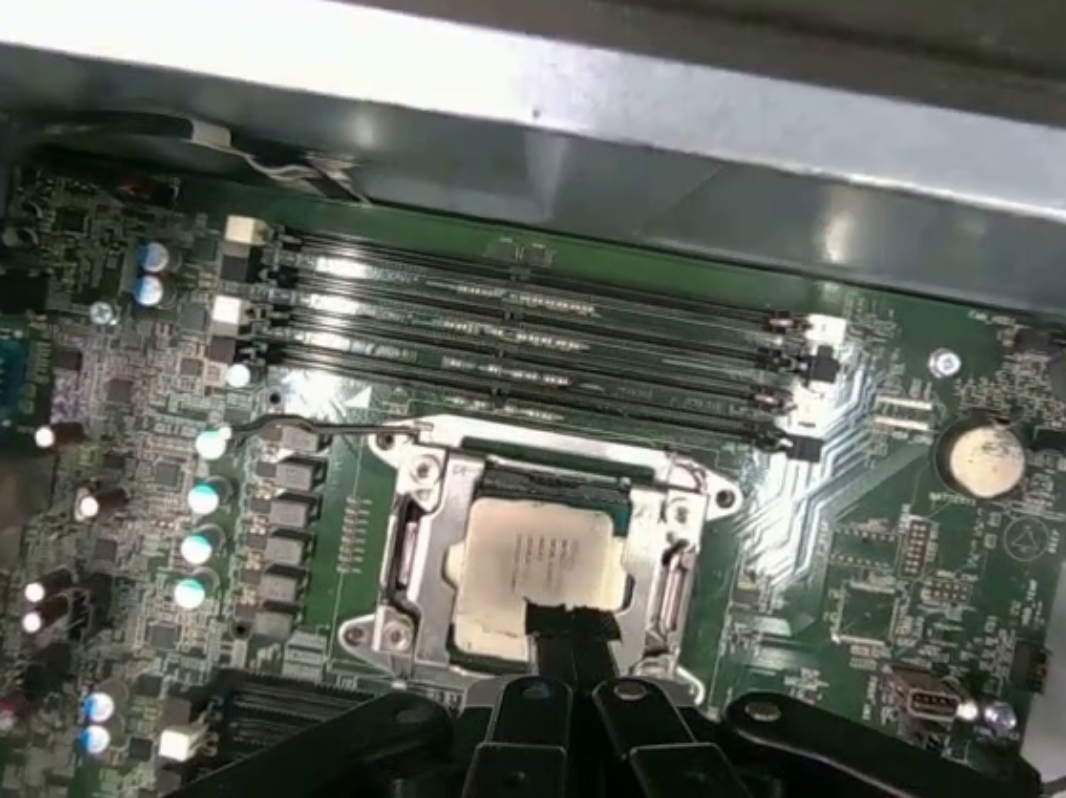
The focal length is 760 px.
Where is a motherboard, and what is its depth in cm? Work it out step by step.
Location: (337, 434)
Opposite edges: (53, 478), (1043, 634)
Span in pixels = √((1043 - 53)² + (634 - 478)²) = 1002 px
Actual span ≈ 28.4 cm
Depth = focal length · actual span / span in pixels = 760 · 28.4 / 1002 = 21.5 cm
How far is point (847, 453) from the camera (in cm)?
21.0
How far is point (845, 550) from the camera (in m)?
0.211
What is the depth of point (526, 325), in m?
0.207
